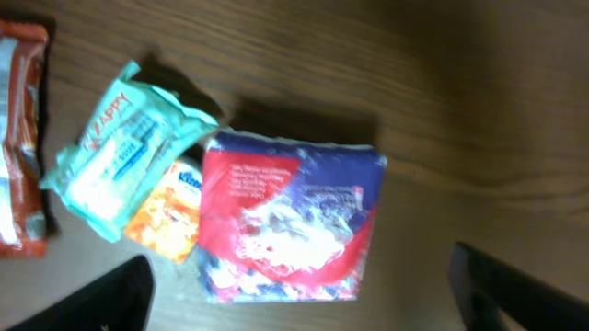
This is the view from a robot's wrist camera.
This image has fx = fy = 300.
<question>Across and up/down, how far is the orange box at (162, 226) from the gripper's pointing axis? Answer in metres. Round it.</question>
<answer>The gripper should go 0.10m to the left and 0.07m down.</answer>
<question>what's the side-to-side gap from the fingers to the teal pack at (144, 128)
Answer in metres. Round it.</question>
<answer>Around 0.10m to the left.</answer>
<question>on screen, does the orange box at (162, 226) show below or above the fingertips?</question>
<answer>The orange box at (162, 226) appears above the fingertips in the picture.</answer>
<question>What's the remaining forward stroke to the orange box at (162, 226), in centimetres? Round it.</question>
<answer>Approx. 11cm.</answer>
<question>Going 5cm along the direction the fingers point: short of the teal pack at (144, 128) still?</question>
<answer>Yes</answer>
